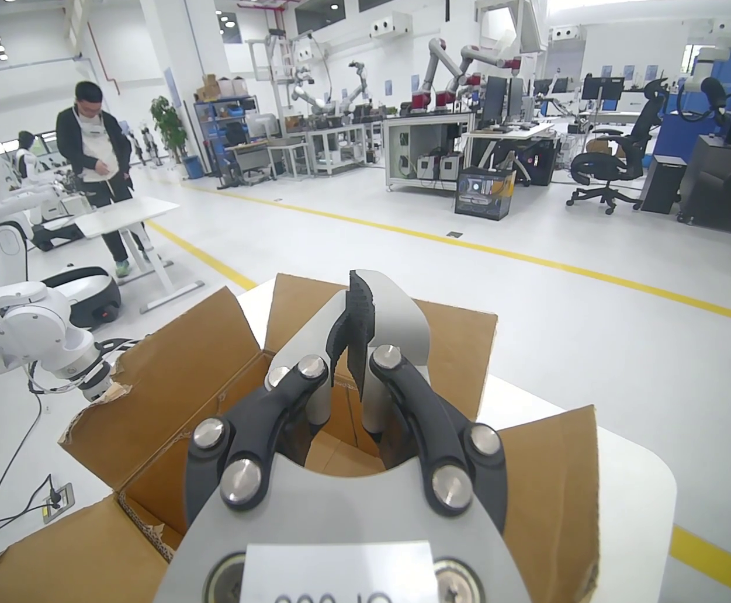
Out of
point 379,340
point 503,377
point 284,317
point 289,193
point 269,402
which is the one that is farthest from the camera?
point 289,193

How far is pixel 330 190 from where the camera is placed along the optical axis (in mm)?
3917

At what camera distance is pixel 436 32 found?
15.328 feet

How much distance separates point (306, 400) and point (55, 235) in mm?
4429

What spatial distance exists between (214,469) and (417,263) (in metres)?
2.118

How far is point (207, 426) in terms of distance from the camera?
2.73 inches

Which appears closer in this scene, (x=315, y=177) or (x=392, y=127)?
(x=392, y=127)

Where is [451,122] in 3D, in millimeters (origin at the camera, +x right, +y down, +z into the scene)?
(905, -1891, 2848)

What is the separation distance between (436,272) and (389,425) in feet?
6.482

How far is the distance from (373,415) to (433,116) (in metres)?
3.592

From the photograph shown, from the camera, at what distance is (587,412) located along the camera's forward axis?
17.6 cm

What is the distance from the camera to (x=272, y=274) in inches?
84.59

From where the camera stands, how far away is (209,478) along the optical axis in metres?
0.061

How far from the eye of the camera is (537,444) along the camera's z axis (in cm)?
18.8

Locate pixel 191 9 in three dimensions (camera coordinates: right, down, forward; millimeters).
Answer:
(-2770, -4661, 3777)

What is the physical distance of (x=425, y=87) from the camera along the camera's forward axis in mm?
3205

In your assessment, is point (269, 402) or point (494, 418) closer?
point (269, 402)

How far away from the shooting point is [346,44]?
17.356ft

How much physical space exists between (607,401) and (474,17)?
636.0 centimetres

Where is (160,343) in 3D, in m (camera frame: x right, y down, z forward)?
(-0.229, 0.047, 0.298)

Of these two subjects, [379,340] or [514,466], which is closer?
[379,340]

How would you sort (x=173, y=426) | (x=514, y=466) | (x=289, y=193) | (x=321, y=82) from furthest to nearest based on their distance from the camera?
(x=321, y=82)
(x=289, y=193)
(x=173, y=426)
(x=514, y=466)

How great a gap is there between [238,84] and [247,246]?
155.40 inches
